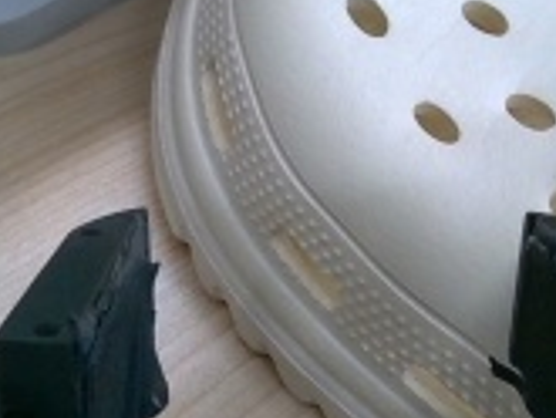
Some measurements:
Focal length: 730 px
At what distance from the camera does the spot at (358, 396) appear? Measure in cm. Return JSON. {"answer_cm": 14.8}
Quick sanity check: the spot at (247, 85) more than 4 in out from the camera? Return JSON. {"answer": true}
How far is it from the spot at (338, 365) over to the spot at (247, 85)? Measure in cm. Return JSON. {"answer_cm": 5.8}
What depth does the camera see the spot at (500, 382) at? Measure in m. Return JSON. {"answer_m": 0.124}
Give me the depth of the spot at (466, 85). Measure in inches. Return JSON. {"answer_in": 5.2}
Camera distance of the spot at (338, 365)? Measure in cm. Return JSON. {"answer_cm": 14.7}
